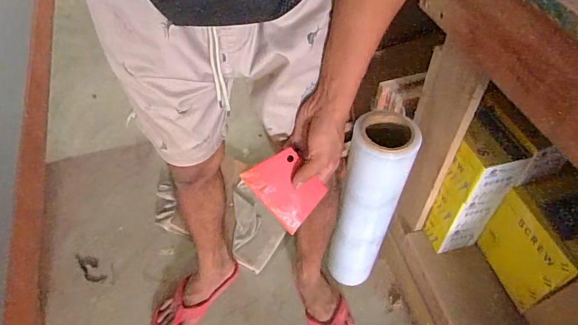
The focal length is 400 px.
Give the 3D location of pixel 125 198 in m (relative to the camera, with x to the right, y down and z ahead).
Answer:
(-0.498, 0.110, 1.223)

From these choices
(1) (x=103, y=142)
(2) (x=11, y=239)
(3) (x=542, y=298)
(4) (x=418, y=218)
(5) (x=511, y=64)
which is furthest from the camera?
(1) (x=103, y=142)

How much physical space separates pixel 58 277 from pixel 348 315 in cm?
75.5

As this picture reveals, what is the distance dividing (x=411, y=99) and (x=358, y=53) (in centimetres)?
36.5

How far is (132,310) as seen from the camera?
1.001m

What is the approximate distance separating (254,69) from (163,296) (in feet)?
2.384

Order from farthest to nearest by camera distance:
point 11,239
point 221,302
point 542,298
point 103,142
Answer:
point 103,142 > point 221,302 > point 542,298 > point 11,239

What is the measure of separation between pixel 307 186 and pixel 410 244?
1.499ft

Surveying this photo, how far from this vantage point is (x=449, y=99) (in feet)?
2.167

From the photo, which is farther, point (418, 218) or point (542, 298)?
point (418, 218)

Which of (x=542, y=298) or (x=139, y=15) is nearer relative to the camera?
(x=139, y=15)

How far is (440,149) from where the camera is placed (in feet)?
2.317

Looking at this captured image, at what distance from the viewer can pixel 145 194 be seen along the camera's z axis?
123.3cm

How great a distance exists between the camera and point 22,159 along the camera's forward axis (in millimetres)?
706

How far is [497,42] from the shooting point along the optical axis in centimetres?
48.6

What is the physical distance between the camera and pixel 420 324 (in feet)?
3.103

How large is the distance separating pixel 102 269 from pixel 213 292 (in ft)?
1.042

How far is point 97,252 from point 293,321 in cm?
57.0

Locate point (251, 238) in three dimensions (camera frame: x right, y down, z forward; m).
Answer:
(-0.102, 0.209, 1.098)

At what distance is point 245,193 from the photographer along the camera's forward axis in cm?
118.0

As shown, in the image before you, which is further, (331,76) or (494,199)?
(494,199)

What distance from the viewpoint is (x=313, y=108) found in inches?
20.92

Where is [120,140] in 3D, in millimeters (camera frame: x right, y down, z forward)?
(-588, -75, 1401)
